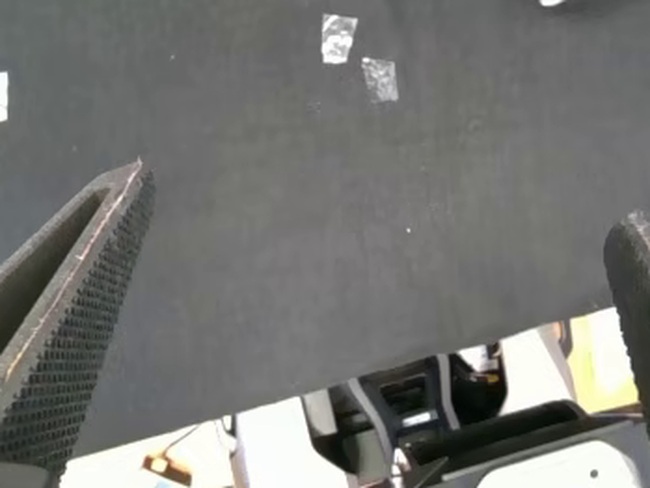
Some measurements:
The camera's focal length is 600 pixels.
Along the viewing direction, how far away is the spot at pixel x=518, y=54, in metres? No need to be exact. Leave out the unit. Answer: 0.39
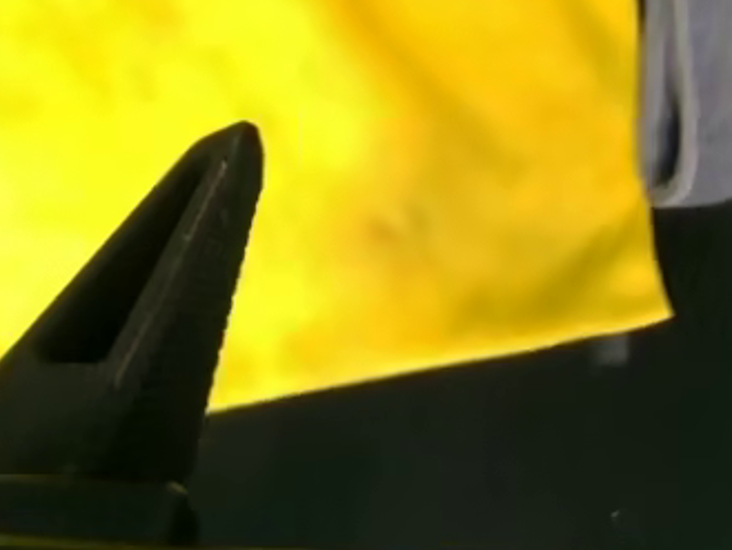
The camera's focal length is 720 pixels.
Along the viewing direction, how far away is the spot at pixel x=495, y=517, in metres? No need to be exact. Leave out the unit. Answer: 0.33
